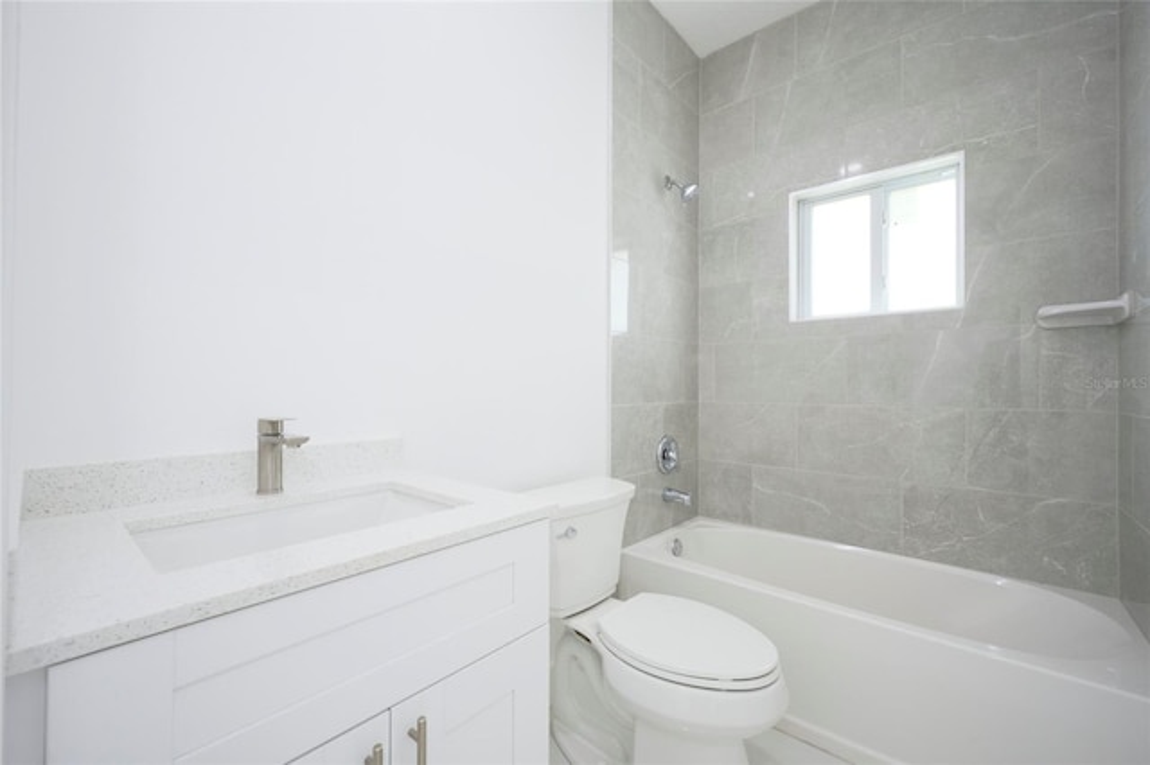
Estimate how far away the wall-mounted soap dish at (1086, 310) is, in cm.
148.0
